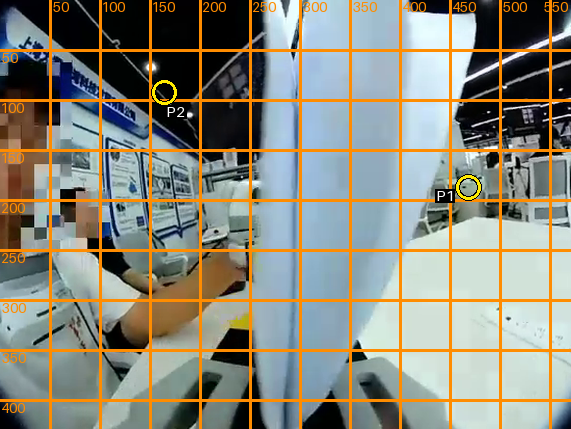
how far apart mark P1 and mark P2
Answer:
I get 191.8 inches.
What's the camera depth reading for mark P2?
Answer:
It's roughly 103.6 inches from the lens.
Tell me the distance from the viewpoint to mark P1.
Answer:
Depth: 94.6 inches.
